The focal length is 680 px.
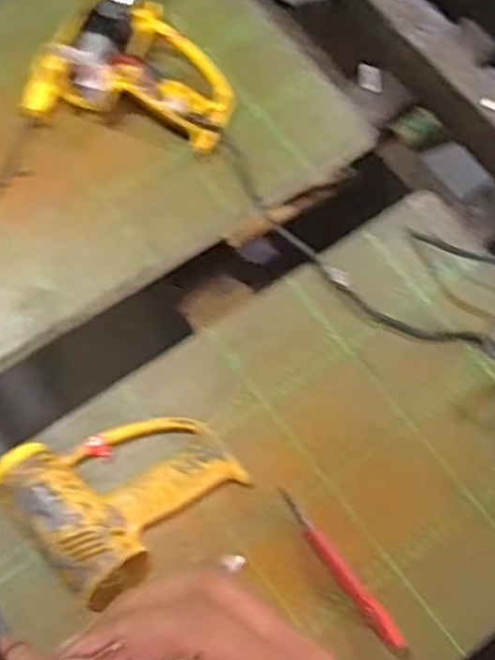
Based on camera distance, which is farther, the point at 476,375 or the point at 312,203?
the point at 312,203

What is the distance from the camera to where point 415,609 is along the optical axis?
1.884 feet

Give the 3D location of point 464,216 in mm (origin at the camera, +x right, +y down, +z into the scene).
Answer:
(236, -116, 758)

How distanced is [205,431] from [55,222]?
296 millimetres

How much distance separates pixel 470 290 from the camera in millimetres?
748

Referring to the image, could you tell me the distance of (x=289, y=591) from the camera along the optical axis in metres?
0.58

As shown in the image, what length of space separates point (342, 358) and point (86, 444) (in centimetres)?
26.0

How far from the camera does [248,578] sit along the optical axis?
0.57 metres

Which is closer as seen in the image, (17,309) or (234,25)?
(17,309)

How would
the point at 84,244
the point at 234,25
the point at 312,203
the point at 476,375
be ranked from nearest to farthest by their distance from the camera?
the point at 476,375
the point at 84,244
the point at 234,25
the point at 312,203

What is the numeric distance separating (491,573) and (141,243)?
488 millimetres

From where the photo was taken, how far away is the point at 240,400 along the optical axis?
0.68 m

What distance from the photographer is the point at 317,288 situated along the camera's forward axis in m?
0.73

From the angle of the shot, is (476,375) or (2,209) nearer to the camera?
(476,375)

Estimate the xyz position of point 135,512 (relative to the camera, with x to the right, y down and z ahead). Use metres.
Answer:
(-0.101, 0.170, 0.616)

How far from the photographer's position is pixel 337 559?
1.896 ft

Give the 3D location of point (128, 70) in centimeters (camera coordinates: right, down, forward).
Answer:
(-12.4, -26.8, 82.0)

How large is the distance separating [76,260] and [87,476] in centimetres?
23.9

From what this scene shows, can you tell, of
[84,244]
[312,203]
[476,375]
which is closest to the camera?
[476,375]

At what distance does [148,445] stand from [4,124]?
40.2 cm

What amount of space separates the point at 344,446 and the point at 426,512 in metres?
0.10

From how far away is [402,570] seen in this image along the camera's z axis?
59.7cm

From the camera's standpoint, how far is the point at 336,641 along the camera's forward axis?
1.810ft
